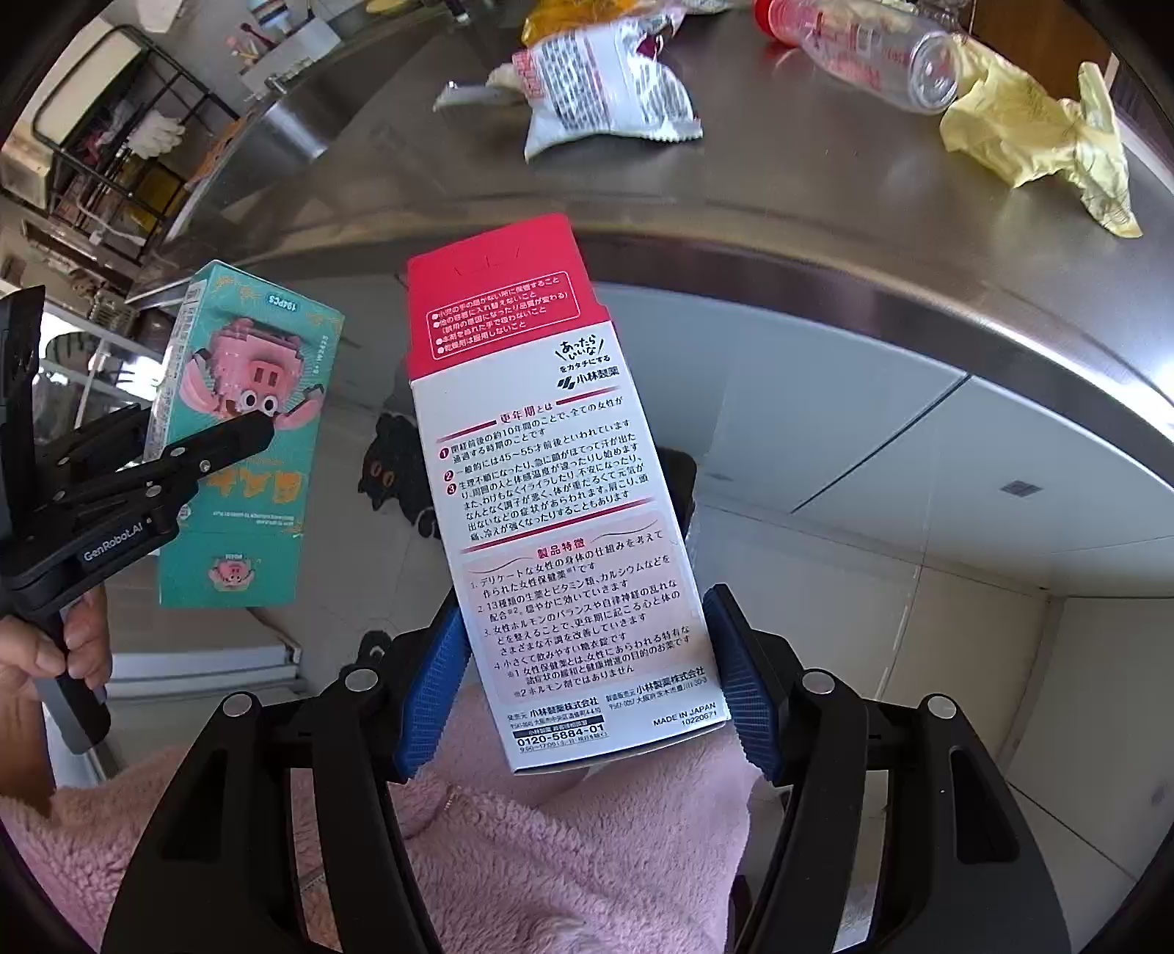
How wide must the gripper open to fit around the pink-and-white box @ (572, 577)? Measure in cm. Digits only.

5.4

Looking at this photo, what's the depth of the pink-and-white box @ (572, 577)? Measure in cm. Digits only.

10.2

